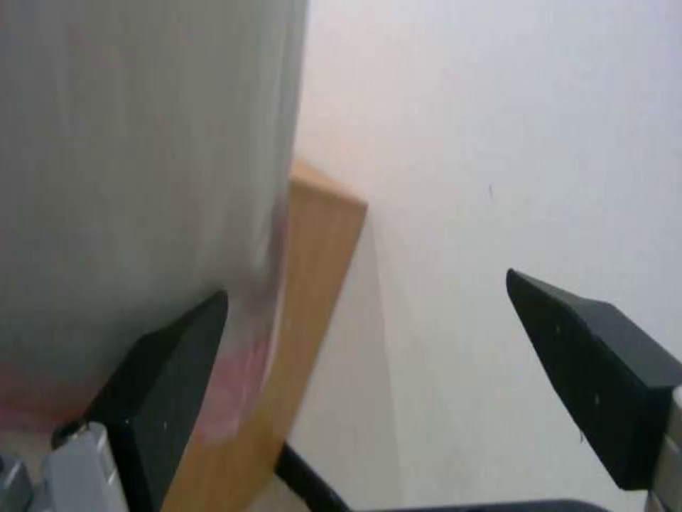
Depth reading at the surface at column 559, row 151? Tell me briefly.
The z-distance from the camera to the surface at column 559, row 151 is 48.9 centimetres.
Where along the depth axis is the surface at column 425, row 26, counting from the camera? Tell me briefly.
The range from the camera to the surface at column 425, row 26 is 56.4 centimetres.
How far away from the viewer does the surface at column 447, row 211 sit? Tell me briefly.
The distance between the lens and the surface at column 447, row 211 is 55.0 centimetres.
